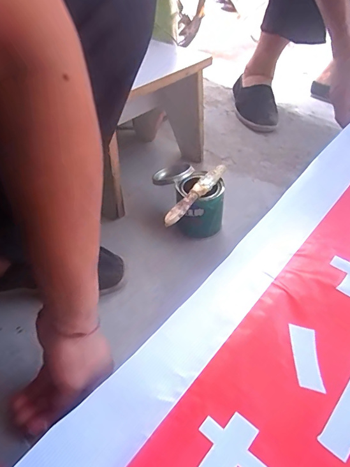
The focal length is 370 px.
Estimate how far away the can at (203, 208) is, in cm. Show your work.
Edge pixels: (200, 171), (200, 239)
Physical size across the view ≈ 11.5 cm
Size in the image = 239 - 171 = 68 px
Distance from the camera = focal length * physical size / size in the image = 370 * 11.5 / 68 = 62.6 cm
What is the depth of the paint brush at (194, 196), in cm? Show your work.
Edge pixels: (164, 225), (225, 164)
Physical size across the view ≈ 13.6 cm
Size in the image = sqrt((225 - 164)^2 + (225 - 164)^2) = 86 px
Distance from the camera = focal length * physical size / size in the image = 370 * 13.6 / 86 = 58.5 cm
